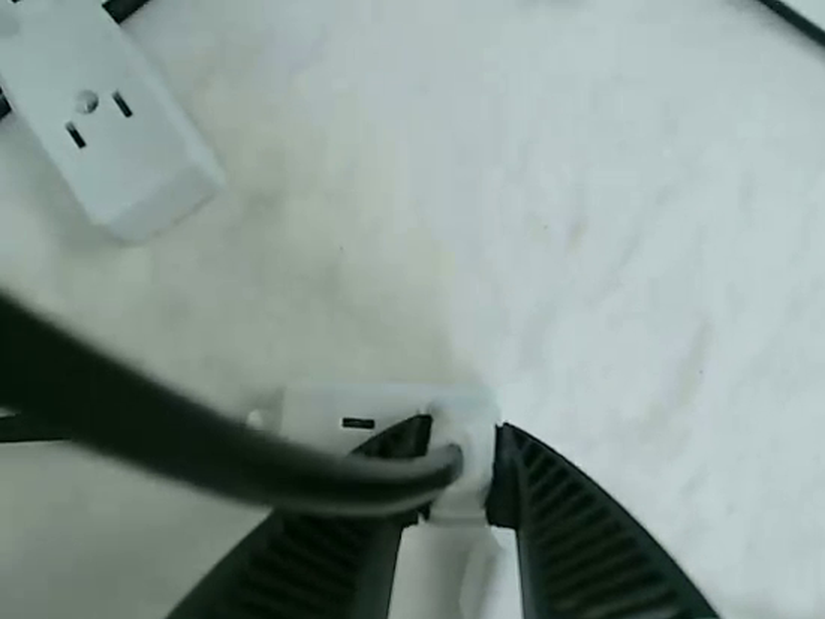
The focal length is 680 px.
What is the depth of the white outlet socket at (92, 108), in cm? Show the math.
Physical size ~ 2.9 cm
Edges: (41, 147), (150, 66)
Size in the image = sqrt((150 - 41)**2 + (147 - 66)**2) = 136 px
Distance from the camera = focal length * physical size / size in the image = 680 * 2.9 / 136 = 14.5 cm
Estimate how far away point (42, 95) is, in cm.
15.0
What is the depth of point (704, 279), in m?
0.171
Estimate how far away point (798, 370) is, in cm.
16.9
